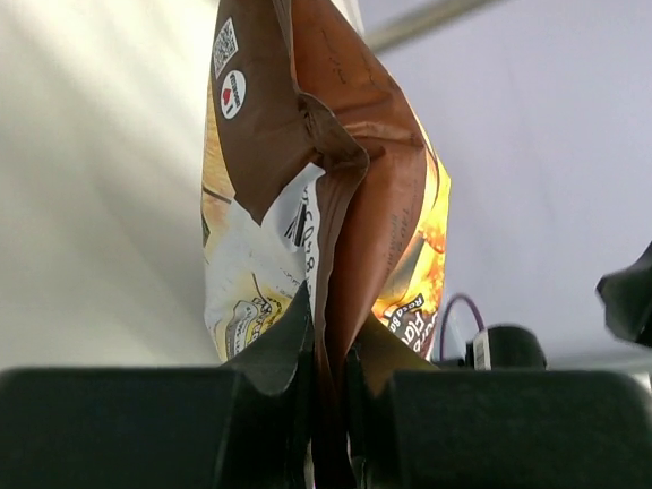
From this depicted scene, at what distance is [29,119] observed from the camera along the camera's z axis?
186mm

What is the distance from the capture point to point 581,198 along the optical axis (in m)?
0.626

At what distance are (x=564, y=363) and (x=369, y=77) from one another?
0.792 m

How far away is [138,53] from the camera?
0.824 ft

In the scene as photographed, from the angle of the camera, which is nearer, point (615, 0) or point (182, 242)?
point (182, 242)

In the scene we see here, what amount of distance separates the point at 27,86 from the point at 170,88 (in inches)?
3.49

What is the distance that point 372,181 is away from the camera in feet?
0.353

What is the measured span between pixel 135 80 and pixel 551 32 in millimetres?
535

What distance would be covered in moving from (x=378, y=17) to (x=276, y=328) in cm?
60.9

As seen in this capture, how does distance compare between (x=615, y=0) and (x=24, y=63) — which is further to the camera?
(x=615, y=0)

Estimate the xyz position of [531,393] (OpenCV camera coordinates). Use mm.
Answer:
(15, 11, 33)

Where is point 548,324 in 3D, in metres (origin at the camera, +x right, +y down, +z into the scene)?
(0.377, 0.135, 0.733)

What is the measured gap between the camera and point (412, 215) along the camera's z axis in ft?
0.372

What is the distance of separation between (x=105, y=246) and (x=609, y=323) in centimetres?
35.0

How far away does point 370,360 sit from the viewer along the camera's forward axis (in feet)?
0.278

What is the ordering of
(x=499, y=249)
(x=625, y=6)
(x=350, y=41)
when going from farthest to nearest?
(x=499, y=249), (x=625, y=6), (x=350, y=41)

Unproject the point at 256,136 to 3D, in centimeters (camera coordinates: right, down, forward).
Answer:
(-2.1, -3.3, 13.5)

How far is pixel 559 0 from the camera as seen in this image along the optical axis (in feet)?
1.752

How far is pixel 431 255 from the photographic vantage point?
0.139m

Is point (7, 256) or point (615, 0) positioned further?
point (615, 0)

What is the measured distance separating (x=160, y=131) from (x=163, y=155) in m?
0.015

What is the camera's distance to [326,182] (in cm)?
11.2

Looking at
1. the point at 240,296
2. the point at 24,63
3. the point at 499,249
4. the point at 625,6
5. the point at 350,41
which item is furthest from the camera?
the point at 499,249
